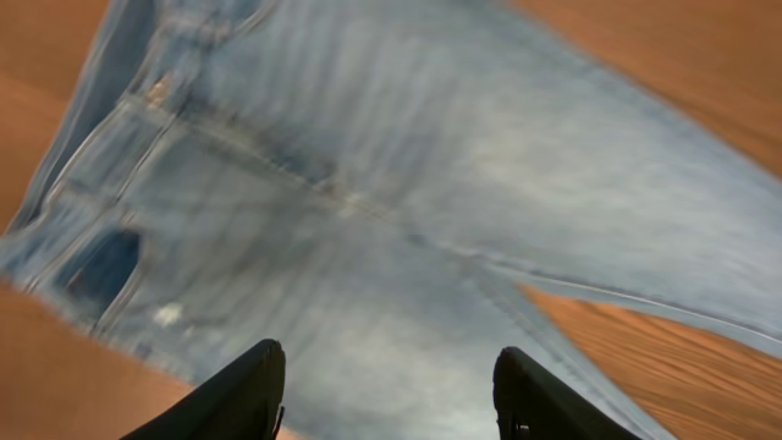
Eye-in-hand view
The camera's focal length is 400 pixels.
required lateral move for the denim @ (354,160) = Left
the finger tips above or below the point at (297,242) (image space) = Below
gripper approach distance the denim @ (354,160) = 267 millimeters
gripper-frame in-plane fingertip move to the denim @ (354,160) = 32 millimeters left, 34 millimeters down
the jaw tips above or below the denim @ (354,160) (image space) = Below
